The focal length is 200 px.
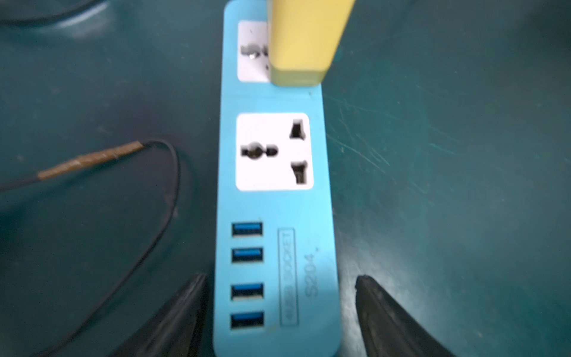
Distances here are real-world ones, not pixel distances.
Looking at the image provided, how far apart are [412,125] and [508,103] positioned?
77 mm

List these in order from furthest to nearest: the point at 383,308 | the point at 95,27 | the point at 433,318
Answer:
the point at 95,27, the point at 433,318, the point at 383,308

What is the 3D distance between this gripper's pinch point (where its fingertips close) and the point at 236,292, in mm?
27

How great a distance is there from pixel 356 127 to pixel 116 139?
141 mm

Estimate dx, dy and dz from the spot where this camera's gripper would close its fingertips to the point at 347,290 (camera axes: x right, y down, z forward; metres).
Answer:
(0.034, 0.006, 0.010)

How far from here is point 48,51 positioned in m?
0.122

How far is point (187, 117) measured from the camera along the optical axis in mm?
118

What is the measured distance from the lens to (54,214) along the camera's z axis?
0.335 feet

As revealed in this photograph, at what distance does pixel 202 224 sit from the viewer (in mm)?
106

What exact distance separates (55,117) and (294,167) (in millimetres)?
139

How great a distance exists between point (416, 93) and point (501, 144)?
0.209 ft

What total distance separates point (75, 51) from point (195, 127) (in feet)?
0.295

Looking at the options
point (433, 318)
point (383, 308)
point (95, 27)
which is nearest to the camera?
point (383, 308)

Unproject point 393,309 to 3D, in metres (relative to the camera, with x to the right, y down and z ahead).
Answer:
(0.040, 0.046, 0.073)

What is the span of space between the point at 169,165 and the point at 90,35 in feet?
0.324

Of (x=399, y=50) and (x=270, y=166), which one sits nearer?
(x=270, y=166)

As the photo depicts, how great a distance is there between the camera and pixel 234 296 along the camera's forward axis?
0.076 m

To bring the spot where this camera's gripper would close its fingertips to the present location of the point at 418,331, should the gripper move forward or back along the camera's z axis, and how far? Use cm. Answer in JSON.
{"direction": "back", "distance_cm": 3.0}

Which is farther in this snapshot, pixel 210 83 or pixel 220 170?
pixel 210 83

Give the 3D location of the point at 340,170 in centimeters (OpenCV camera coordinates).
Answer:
(3.4, -0.2, 11.8)

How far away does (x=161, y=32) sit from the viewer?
13.0cm

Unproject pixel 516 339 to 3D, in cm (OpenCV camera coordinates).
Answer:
(12.6, 8.3, 10.7)

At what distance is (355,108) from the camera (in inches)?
5.03

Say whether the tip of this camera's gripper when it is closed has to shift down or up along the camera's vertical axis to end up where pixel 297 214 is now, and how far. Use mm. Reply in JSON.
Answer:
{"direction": "up", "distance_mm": 36}

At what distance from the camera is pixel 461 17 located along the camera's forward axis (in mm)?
152

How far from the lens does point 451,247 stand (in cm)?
11.5

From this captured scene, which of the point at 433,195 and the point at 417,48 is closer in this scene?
the point at 433,195
